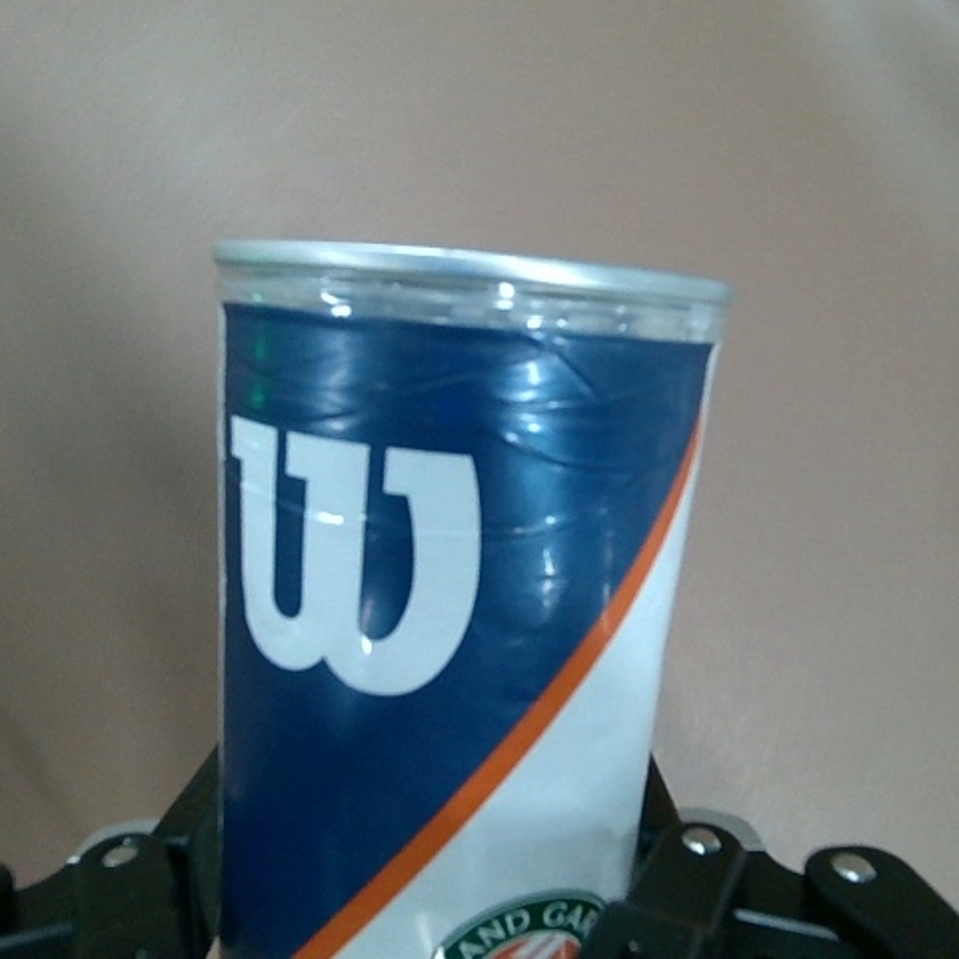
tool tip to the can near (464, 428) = 10 centimetres
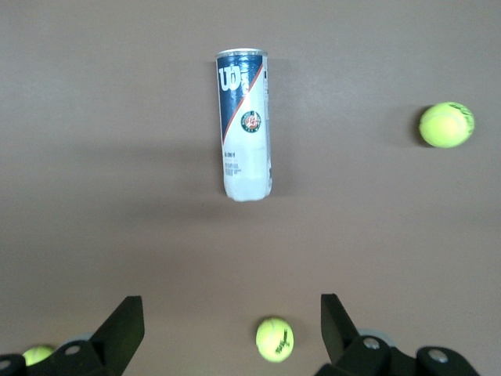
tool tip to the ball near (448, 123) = 42 centimetres
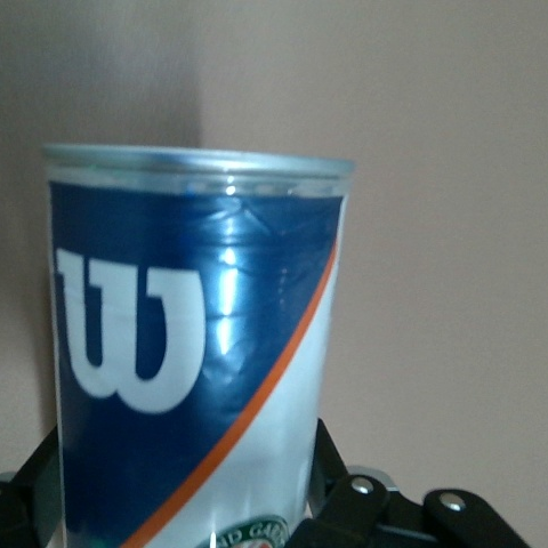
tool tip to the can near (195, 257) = 9 centimetres
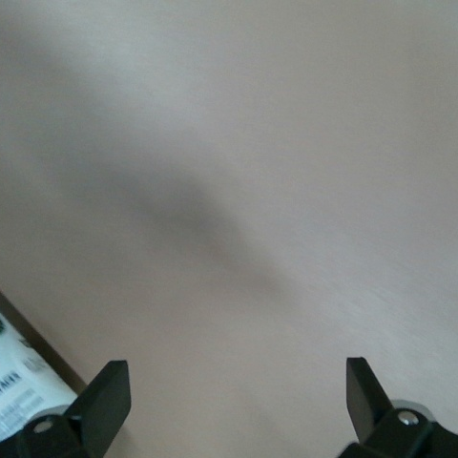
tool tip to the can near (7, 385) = 15 centimetres
